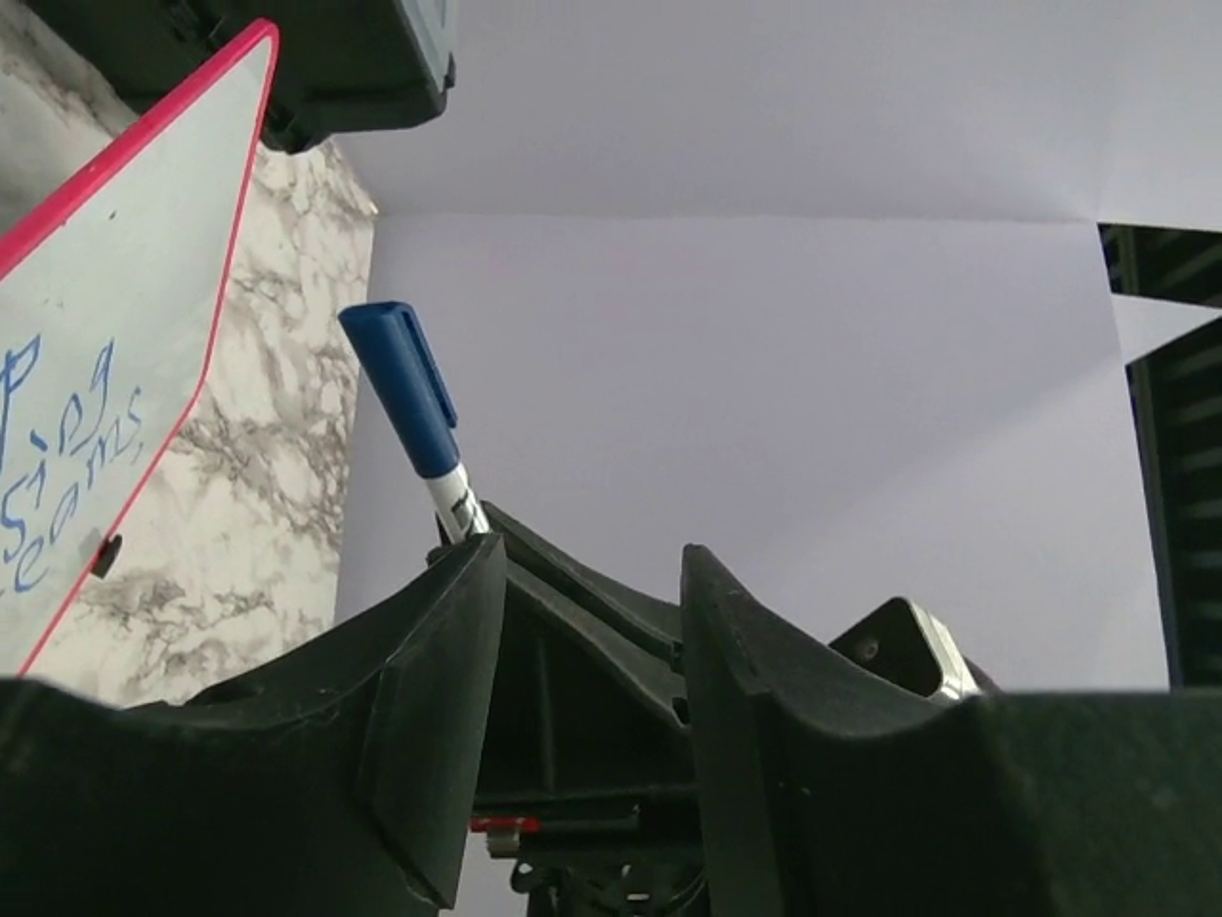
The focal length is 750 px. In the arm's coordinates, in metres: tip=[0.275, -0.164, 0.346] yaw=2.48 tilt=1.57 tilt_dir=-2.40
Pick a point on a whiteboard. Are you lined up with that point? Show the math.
Whiteboard: at (153, 249)
Spot straight below the gripper: left of the picture
Error right in the picture ≈ 0.082 m
Error up in the picture ≈ 0.180 m
Picture right, in the arm's axes = (cos(yaw), sin(yaw)) = (cos(2.48), sin(2.48)) = (-0.789, 0.614)
Picture up, in the arm's axes = (-sin(yaw), cos(yaw)) = (-0.614, -0.789)
Move = error right × picture right + error up × picture up = 0.082 × (-0.789, 0.614) + 0.180 × (-0.614, -0.789) = (-0.175, -0.092) m
New position = tip + move = (0.275, -0.164) + (-0.175, -0.092) = (0.100, -0.256) m
Distance to move = √((-0.175)² + (-0.092)²) = 0.198 m
Lined up (within 0.02 m)? 0.198 ≥ 0.02, so no
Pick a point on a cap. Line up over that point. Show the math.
Cap: at (405, 383)
Spot straight below the gripper: left of the picture
Error right in the picture ≈ -0.014 m, after correcting for the viewing angle (in raw pixels, the point is right of the landing spot)
Error up in the picture ≈ 0.035 m
Picture right, in the arm's axes = (cos(yaw), sin(yaw)) = (cos(2.48), sin(2.48)) = (-0.789, 0.614)
Picture up, in the arm's axes = (-sin(yaw), cos(yaw)) = (-0.614, -0.789)
Move = error right × picture right + error up × picture up = -0.014 × (-0.789, 0.614) + 0.035 × (-0.614, -0.789) = (-0.010, -0.036) m
New position = tip + move = (0.275, -0.164) + (-0.010, -0.036) = (0.265, -0.200) m
Distance to move = √((-0.010)² + (-0.036)²) = 0.037 m
Lined up already (within 0.02 m)? 0.037 ≥ 0.02, so no
